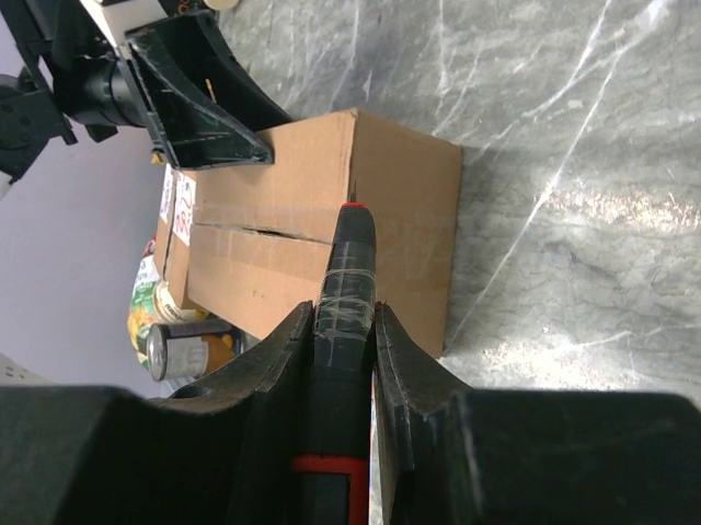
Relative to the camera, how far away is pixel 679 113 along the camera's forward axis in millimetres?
213

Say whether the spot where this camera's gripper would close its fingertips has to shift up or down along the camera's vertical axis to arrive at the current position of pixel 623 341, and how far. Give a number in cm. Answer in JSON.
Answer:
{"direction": "down", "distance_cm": 2.6}

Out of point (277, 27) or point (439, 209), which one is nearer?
point (439, 209)

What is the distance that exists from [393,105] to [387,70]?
35mm

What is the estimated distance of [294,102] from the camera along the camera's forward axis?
1.661ft

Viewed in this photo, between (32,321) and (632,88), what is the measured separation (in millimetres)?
884

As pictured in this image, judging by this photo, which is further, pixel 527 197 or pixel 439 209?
pixel 439 209

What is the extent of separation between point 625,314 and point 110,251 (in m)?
0.807

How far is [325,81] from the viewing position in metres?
0.455

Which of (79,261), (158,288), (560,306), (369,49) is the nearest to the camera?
(560,306)

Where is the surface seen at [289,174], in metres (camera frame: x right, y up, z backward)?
(-0.049, 0.061, -0.309)

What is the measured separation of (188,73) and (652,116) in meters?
0.324

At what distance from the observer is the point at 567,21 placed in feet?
0.844

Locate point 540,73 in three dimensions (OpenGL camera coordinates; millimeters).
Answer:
(115, 118, -270)

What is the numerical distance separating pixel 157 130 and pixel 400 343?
300 millimetres

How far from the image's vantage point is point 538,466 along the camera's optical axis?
3.0 centimetres

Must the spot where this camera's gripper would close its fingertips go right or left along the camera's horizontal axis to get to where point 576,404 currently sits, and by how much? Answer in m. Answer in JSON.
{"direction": "right", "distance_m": 0.022}

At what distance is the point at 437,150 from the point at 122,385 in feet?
2.695

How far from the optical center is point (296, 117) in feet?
1.645

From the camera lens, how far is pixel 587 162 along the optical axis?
0.811 ft

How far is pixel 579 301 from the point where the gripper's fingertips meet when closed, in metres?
0.167

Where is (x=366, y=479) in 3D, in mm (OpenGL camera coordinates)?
(2, -54, -105)

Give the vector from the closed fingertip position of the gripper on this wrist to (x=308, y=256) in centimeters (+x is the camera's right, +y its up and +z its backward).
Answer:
(-2.7, 2.1, -13.1)

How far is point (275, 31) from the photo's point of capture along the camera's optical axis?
545 mm

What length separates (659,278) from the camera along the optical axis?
0.218 m

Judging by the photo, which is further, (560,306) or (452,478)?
(560,306)

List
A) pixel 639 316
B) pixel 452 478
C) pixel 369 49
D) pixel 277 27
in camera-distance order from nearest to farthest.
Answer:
pixel 452 478
pixel 639 316
pixel 369 49
pixel 277 27
